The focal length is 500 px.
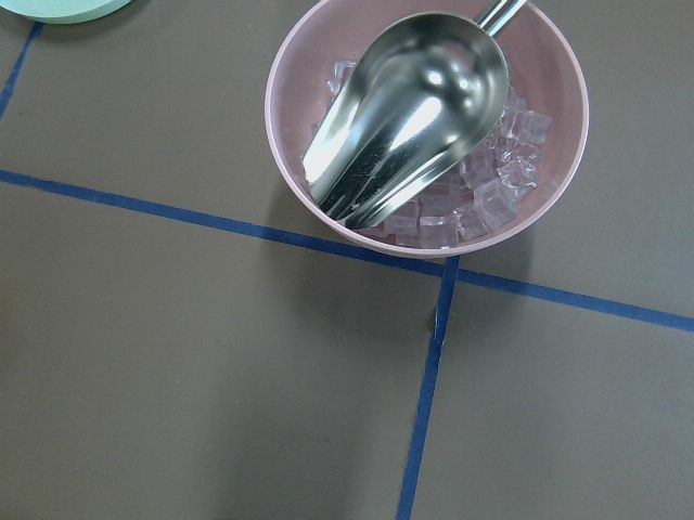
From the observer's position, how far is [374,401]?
0.361 m

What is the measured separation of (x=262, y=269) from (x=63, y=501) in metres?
0.214

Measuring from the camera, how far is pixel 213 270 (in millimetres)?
387

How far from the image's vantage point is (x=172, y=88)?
426mm

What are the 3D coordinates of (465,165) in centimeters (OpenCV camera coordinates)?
(8.2, -6.5, 34.9)

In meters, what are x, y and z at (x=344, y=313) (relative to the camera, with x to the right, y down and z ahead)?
(-0.003, 0.042, 0.376)

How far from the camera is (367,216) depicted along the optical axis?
1.091ft

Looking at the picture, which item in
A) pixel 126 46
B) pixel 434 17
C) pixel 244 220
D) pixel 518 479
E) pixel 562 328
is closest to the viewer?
pixel 434 17

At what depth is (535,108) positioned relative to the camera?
355 mm

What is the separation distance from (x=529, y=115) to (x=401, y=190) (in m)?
0.110

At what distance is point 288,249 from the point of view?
38.9 centimetres

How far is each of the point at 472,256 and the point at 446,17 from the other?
0.551 ft

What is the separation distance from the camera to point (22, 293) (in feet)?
1.273

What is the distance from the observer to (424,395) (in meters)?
0.360

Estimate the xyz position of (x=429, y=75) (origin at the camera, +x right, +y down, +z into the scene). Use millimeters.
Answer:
(53, -119, 326)

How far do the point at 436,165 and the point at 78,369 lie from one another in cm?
29.9

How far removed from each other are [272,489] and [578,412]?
22.2 centimetres

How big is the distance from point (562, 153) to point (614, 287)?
0.390 feet

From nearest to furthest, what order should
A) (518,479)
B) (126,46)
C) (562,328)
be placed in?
1. (518,479)
2. (562,328)
3. (126,46)

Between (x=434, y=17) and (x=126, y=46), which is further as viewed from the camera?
(x=126, y=46)

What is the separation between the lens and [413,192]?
1.062ft

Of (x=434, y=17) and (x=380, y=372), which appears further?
(x=380, y=372)
